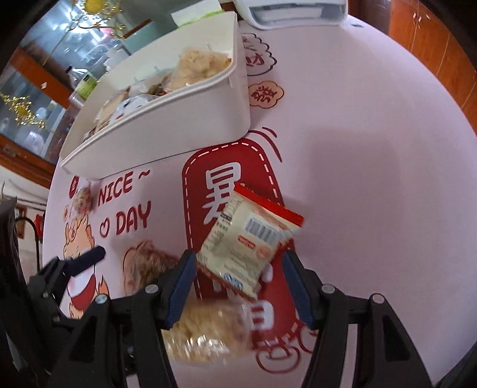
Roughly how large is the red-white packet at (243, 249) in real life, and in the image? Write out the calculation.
True size: about 7.4 cm
Opposite edges: (224, 284), (270, 201)
Size in the image = sqrt((270 - 224)^2 + (284 - 201)^2) = 95 px
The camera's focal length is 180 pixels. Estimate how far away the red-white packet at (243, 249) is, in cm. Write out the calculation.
Depth = focal length * true size / size in the image = 180 * 7.4 / 95 = 14.0 cm
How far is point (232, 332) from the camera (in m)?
0.114
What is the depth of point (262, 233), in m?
0.131
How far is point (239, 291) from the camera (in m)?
0.127
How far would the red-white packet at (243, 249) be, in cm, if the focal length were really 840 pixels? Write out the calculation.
Depth = focal length * true size / size in the image = 840 * 7.4 / 95 = 65.4 cm
